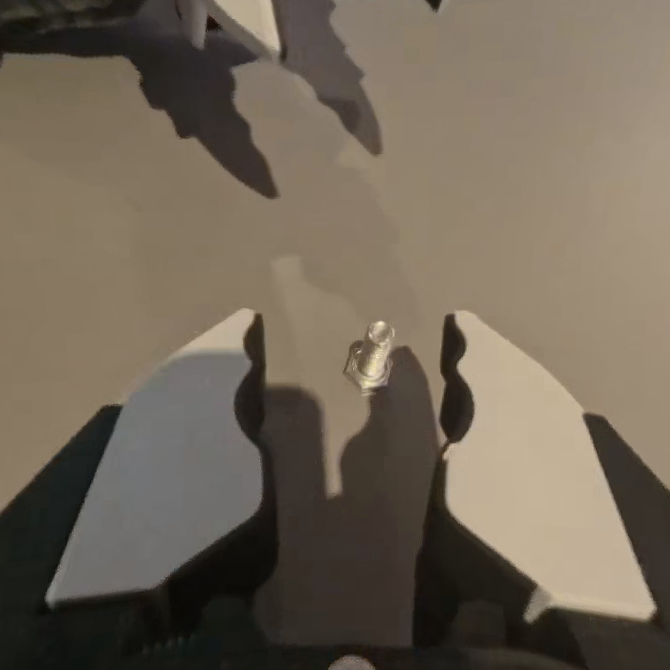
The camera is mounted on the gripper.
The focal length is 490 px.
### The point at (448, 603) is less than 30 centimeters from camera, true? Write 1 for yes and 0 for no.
1

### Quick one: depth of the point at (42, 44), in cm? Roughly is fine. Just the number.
26

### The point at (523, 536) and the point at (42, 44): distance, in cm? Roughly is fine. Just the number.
31

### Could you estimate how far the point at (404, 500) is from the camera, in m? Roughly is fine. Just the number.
0.17

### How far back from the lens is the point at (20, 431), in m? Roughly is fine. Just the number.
0.18

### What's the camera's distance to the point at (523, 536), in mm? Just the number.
67

